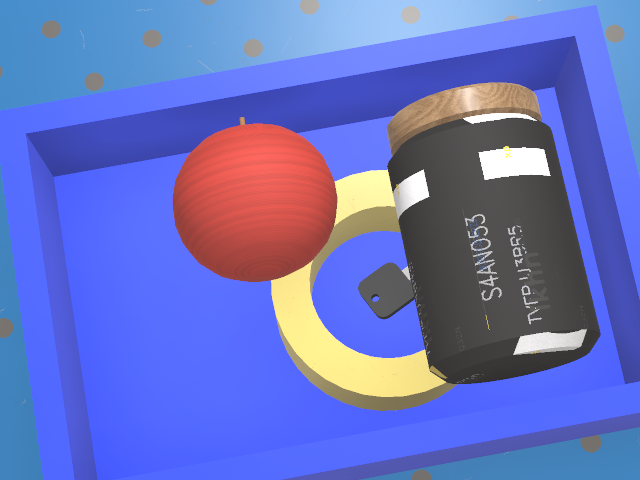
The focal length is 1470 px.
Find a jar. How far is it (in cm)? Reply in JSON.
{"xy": [489, 235], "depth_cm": 63.9}
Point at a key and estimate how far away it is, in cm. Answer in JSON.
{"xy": [387, 289], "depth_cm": 71.5}
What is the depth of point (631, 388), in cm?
67.8
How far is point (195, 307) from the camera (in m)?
0.764
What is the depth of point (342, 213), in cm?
72.6
